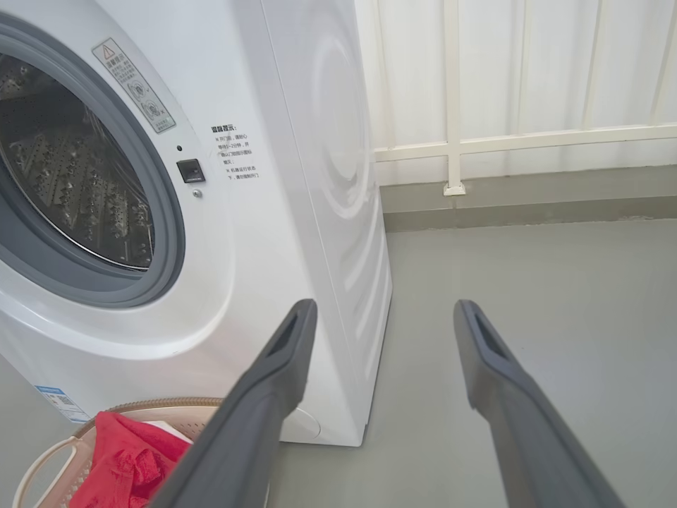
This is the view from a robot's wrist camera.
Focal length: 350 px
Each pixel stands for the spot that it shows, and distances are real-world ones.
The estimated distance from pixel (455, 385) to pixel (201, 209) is 47.3 cm.
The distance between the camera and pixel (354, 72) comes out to 50.8 cm.
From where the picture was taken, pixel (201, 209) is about 34.7 cm away.
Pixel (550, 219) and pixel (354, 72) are 68.8 cm apart.
